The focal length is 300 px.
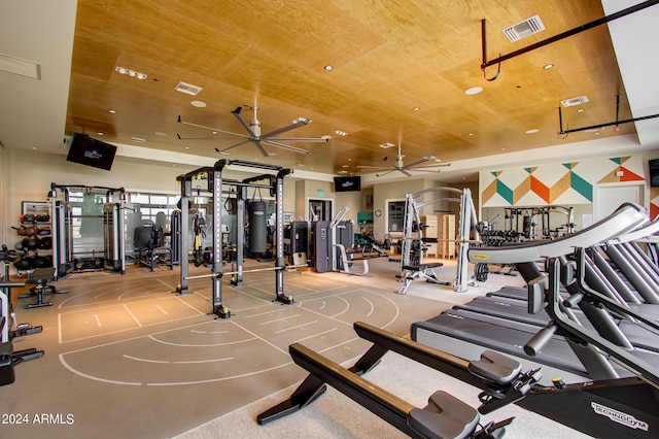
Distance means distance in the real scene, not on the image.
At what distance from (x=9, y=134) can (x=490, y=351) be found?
8.88 m

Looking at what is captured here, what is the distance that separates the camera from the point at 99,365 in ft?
9.14

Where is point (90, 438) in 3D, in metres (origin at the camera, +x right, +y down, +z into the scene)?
(-1.46, 1.34, 1.86)

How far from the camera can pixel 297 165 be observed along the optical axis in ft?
37.8

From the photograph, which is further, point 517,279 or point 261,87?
point 517,279

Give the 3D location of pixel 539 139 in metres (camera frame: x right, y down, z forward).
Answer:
(5.43, -2.07, 7.88)

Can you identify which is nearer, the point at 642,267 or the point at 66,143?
the point at 642,267

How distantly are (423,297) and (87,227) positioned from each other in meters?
9.27

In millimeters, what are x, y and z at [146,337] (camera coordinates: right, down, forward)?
(-2082, 1343, 3461)

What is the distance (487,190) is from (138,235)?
36.3ft

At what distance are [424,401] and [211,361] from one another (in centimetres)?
193

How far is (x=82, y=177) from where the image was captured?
8.55 m

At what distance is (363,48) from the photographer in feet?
11.8

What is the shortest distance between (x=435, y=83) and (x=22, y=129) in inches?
296

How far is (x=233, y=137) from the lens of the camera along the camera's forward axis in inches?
293

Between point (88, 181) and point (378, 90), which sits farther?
point (88, 181)

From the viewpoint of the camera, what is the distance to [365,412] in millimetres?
2094

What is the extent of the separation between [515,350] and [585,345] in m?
0.93

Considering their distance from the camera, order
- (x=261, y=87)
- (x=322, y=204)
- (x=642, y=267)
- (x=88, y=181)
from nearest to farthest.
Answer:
1. (x=642, y=267)
2. (x=261, y=87)
3. (x=88, y=181)
4. (x=322, y=204)

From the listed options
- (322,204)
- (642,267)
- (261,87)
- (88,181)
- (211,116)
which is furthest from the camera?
(322,204)

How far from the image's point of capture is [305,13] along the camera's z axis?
2982 millimetres

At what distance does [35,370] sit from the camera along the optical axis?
8.87 feet

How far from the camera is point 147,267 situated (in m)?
8.73
